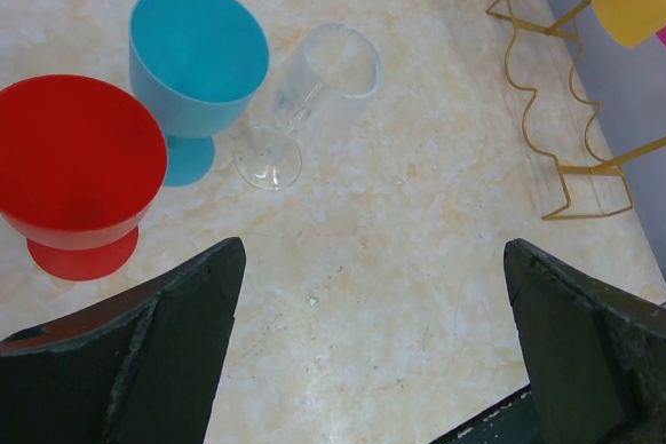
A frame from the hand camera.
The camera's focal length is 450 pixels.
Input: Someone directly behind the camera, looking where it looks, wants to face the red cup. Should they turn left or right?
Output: Left
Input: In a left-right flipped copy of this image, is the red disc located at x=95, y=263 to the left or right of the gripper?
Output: Right
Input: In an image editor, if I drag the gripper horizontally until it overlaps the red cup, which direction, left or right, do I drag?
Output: Left
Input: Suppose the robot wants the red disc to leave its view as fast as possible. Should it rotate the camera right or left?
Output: Right
